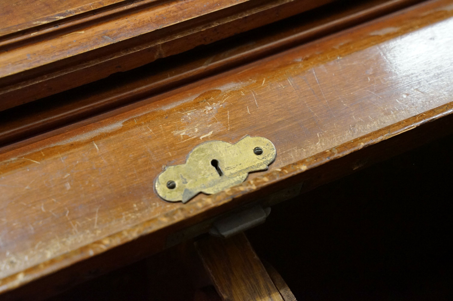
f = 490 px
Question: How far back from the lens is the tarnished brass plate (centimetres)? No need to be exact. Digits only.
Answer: 25

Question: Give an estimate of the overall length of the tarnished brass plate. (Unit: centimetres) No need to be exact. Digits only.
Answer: 6

